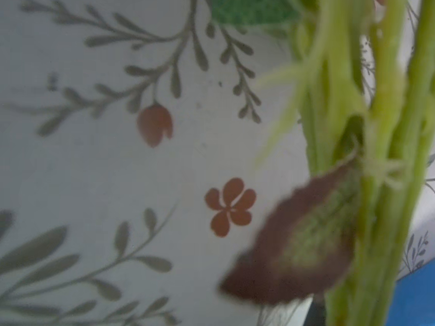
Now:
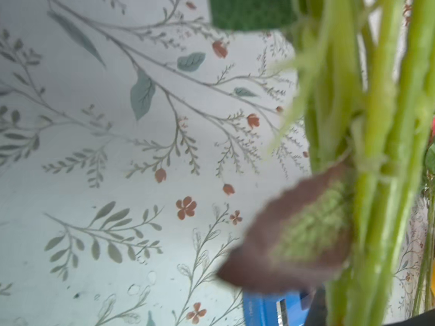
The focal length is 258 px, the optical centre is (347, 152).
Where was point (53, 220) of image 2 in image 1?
out of view
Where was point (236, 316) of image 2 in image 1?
out of view
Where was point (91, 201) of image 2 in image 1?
out of view
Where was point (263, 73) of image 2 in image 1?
out of view
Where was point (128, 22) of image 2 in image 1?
out of view
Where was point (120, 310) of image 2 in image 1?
out of view
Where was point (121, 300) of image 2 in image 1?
out of view
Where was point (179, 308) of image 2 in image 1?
out of view
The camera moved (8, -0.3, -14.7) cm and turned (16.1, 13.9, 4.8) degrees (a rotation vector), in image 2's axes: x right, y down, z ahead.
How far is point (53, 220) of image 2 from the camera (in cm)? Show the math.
Match in image 1: out of view, so can't triangulate
Estimated depth ≈ 15.0 cm
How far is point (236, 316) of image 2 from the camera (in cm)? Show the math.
Match in image 1: out of view, so can't triangulate
Estimated depth ≈ 22.0 cm
